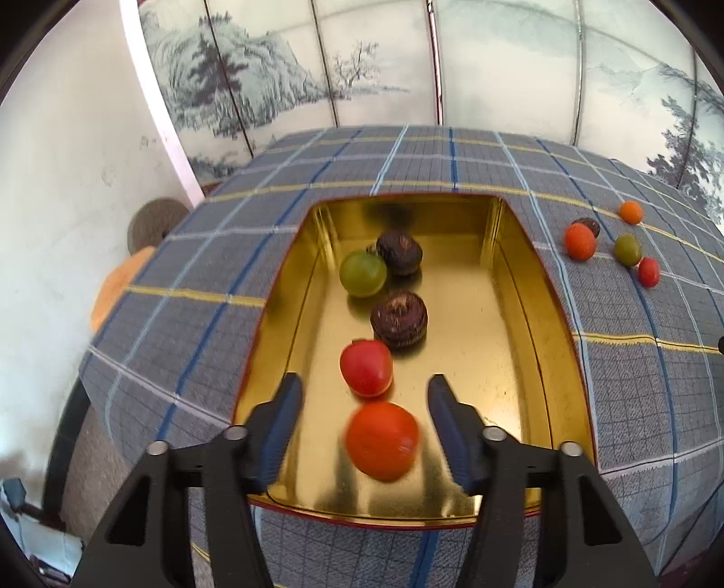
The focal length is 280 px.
1. Is the gold tin tray at (519, 281) closer to the image's left edge than to its right edge?
A: yes B: no
B
2. If a depth cutoff kept only the closer of the blurred orange at (383, 440) and the green tomato at (363, 273), would the blurred orange at (383, 440) be cut out?
A: yes B: no
B
3. Measuring sideways from the gold tin tray at (519, 281), which edge of the frame, left or right, could a ruler reach in the shortest distance?
A: right B: left
A
